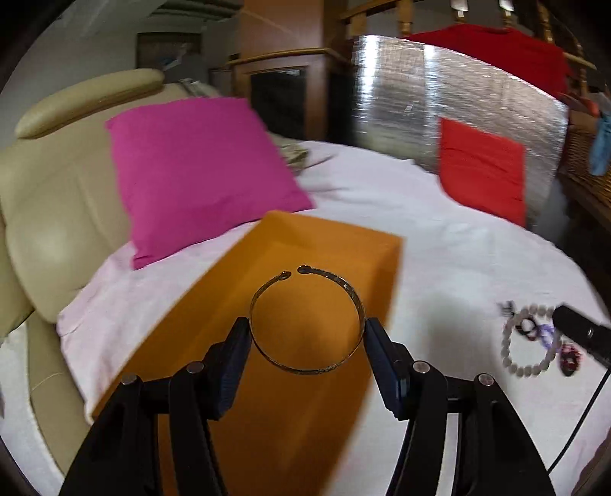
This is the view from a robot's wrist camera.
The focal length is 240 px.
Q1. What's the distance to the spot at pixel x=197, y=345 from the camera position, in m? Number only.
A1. 0.240

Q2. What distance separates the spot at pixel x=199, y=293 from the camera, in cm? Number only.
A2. 24.6

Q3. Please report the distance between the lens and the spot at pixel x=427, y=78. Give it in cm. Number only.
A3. 62.8

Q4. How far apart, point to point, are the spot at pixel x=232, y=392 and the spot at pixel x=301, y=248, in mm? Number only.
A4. 303

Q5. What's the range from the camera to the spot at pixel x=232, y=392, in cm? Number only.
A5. 7.6

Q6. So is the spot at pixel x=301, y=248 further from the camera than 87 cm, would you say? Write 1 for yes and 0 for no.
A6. 0

